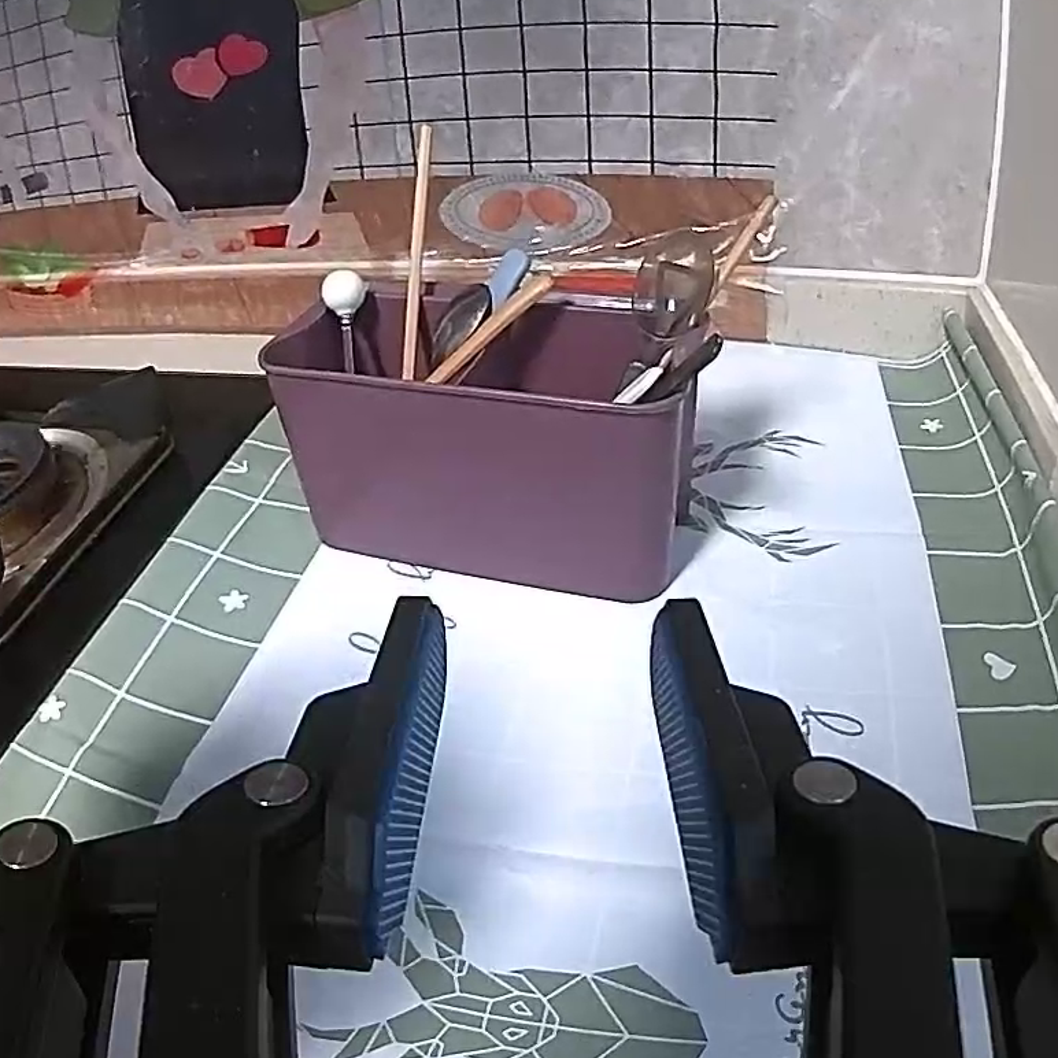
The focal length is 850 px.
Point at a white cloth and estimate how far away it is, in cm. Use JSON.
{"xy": [547, 864], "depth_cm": 25.8}
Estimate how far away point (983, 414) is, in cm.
44.7
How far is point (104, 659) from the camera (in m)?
0.34
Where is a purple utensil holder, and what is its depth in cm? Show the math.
Pixel: (517, 473)
Endpoints: (273, 395), (690, 464)
Size in pixels = √((690 − 273)² + (464 − 395)²) = 423 px
Physical size ≈ 18.5 cm
Depth = focal length × physical size ÷ size in pixels = 850 × 18.5 ÷ 423 = 37.2 cm
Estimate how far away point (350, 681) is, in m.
0.34
